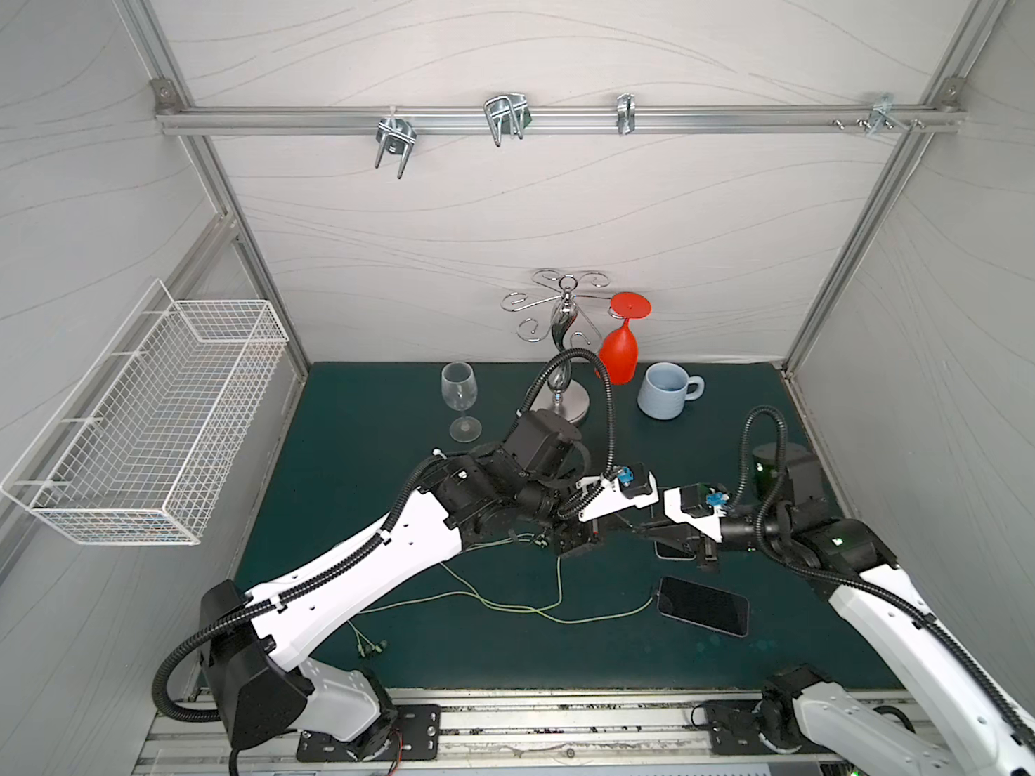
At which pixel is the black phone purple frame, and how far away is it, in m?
(673, 600), 0.882 m
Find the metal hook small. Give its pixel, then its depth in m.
(625, 116), 0.799 m
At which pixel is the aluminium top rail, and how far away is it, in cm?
(176, 119), 78.9 cm
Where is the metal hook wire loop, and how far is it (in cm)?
(504, 115), 78.8 cm
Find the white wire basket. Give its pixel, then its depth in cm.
(147, 446), 69.7 cm
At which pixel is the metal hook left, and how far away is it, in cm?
(394, 135), 81.4 cm
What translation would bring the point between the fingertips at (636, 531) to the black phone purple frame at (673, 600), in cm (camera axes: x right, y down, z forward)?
10.4, 16.2, 19.6
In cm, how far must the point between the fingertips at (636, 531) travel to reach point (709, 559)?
10.5
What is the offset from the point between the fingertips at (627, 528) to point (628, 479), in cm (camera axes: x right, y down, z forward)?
-2.1, -7.9, -11.3
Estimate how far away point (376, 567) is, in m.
0.446
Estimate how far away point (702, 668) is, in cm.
82.4
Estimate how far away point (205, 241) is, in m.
0.886
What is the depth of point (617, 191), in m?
0.938
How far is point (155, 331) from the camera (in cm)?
73.6
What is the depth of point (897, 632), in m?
0.470
